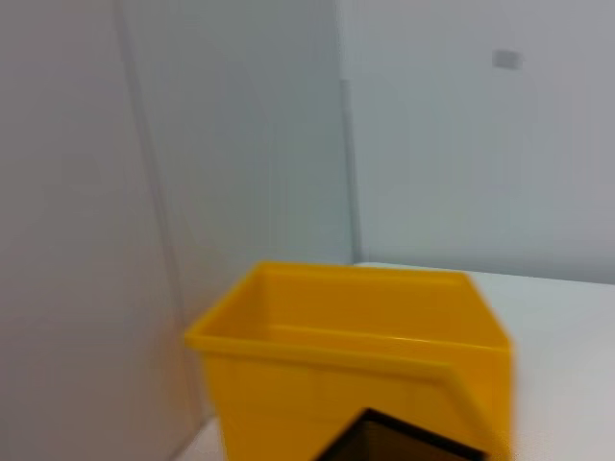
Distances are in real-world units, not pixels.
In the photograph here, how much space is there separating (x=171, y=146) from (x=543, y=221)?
473 millimetres

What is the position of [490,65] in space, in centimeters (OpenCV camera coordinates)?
(21.9, -19.3, 68.1)

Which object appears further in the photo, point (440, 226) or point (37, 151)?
point (440, 226)

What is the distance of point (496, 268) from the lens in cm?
75.7

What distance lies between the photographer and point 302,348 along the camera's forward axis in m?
0.368

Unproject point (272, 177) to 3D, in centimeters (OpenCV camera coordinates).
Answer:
(-3.2, -6.2, 64.5)

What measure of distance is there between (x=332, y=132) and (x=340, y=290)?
1.184ft

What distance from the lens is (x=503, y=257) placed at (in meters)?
0.752

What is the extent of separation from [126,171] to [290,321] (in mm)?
189

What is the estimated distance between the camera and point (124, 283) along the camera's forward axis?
432mm

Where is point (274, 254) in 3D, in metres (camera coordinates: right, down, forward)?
(-0.030, 0.024, 0.659)

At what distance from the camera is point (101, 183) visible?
0.404 meters

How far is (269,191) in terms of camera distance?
0.640m

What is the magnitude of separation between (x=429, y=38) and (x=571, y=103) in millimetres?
177

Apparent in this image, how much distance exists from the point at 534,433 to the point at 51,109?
0.415 metres

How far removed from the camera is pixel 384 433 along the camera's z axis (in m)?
0.313

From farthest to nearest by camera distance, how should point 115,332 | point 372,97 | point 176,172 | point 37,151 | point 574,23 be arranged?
point 372,97 → point 574,23 → point 176,172 → point 115,332 → point 37,151

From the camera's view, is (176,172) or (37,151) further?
(176,172)

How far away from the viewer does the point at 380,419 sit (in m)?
0.322

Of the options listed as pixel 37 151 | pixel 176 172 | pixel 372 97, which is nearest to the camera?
pixel 37 151

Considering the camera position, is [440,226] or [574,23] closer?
[574,23]

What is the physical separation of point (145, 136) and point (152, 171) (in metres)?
0.027

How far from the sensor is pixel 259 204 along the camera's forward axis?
2.033 ft
